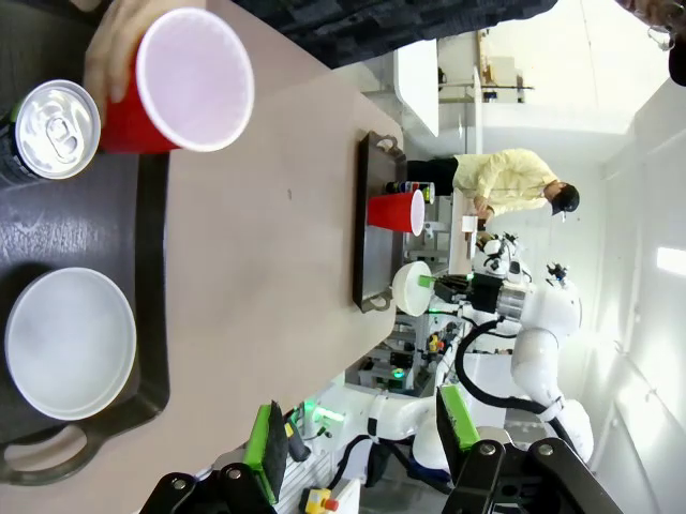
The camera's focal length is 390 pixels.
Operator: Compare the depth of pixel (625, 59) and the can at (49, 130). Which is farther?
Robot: pixel (625, 59)
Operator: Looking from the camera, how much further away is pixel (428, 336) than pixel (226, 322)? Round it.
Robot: 2.0 metres
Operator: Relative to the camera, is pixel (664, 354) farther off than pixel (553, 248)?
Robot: no
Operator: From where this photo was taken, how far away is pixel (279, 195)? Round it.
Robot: 0.5 metres
